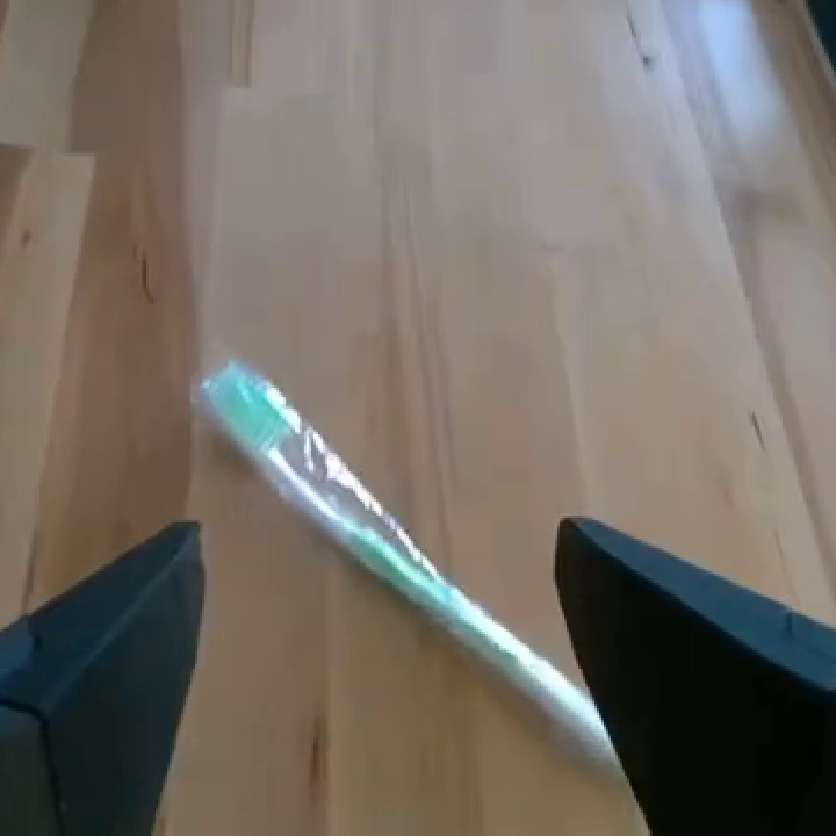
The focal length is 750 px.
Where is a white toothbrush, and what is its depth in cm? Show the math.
Pixel: (354, 523)
Endpoints: (209, 373), (615, 776)
Size in the image = √((615 − 209)² + (776 − 373)²) = 572 px
Physical size ≈ 17.6 cm
Distance from the camera = focal length × physical size ÷ size in the image = 750 × 17.6 ÷ 572 = 23.1 cm
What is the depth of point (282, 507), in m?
0.237
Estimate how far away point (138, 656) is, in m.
0.077
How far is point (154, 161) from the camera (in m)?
0.289
